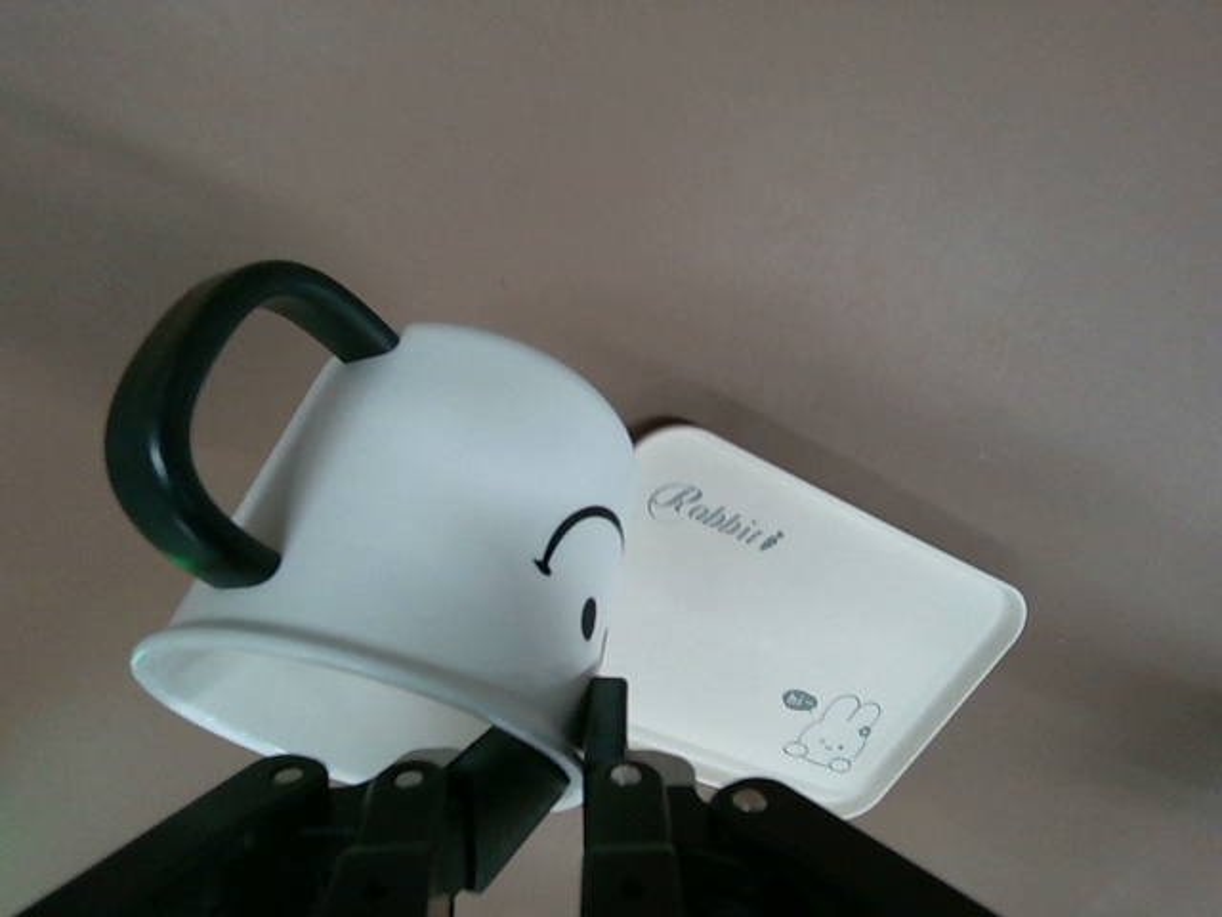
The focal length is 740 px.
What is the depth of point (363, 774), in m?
0.18
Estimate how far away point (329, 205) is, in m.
0.34
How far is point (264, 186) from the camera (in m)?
0.34
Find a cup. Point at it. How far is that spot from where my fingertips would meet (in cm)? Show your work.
Where the fingertips would meet: at (570, 746), depth ≈ 16.4 cm
Cup: at (405, 587), depth ≈ 12.1 cm
Forward = object depth - fingertip depth = 12.1 - 16.4 = -4.3 cm
Right of the fingertips ≈ -2.4 cm
Down from the fingertips ≈ -4.2 cm
Distance = √(forward² + right² + down²) = √((-4.3)² + (-2.4)² + (-4.2)²) = 6.5 cm
